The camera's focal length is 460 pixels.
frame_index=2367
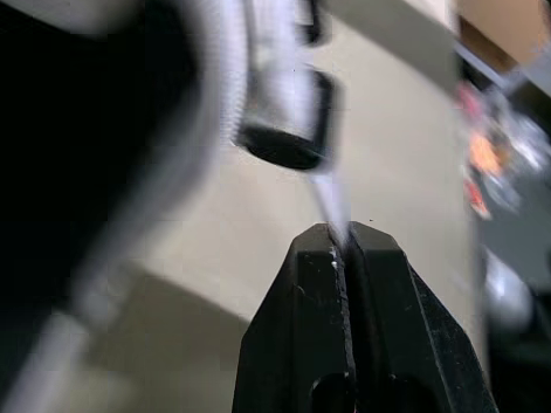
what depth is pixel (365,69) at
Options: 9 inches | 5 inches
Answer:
9 inches
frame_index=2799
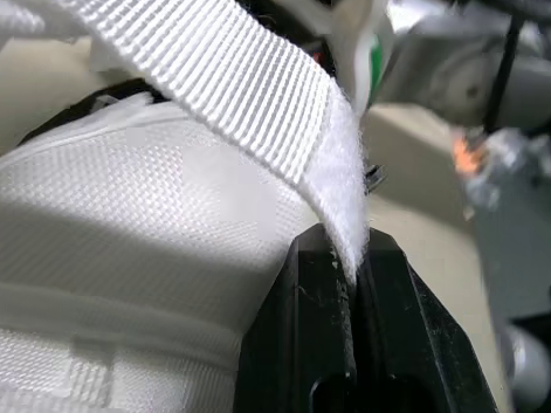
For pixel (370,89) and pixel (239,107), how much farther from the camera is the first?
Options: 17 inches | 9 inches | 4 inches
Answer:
4 inches
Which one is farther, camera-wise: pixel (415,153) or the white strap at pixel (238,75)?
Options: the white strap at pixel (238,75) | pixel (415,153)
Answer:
pixel (415,153)
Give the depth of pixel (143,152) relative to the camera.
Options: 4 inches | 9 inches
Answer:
4 inches
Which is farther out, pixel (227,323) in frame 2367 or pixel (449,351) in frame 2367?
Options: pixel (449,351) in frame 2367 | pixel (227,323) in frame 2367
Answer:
pixel (227,323) in frame 2367
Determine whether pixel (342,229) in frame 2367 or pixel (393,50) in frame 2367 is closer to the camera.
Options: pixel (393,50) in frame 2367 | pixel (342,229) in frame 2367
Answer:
pixel (342,229) in frame 2367
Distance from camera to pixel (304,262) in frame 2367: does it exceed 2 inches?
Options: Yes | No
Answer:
Yes
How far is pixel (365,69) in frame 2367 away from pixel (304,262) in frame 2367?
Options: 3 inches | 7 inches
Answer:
7 inches
